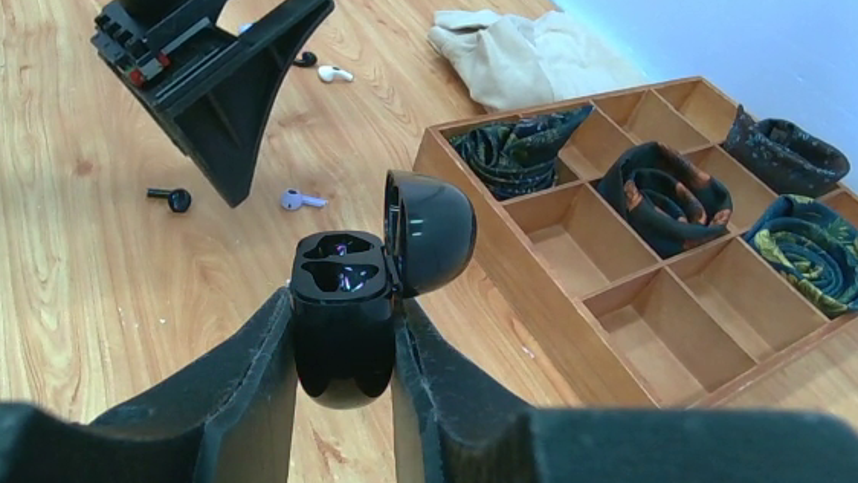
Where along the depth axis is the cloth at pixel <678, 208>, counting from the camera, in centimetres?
44.6 centimeters, roughly.
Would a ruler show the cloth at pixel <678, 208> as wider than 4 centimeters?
yes
